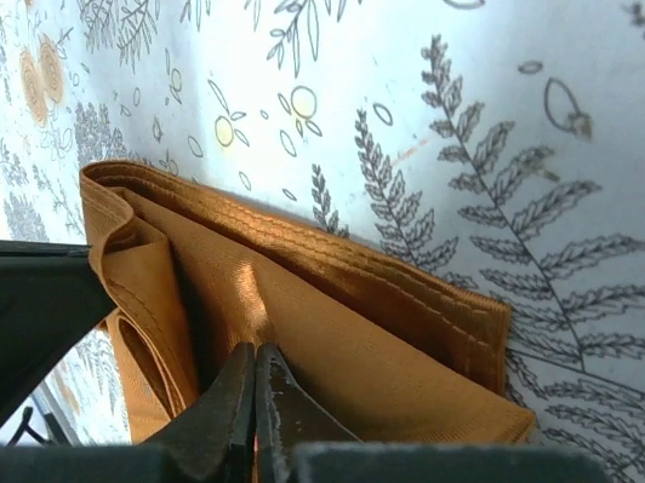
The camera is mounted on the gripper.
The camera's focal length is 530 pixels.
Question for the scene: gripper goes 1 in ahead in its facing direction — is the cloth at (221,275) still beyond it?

nope

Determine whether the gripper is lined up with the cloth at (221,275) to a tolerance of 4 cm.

yep

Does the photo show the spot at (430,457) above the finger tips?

nope

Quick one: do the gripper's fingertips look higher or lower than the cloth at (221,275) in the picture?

lower

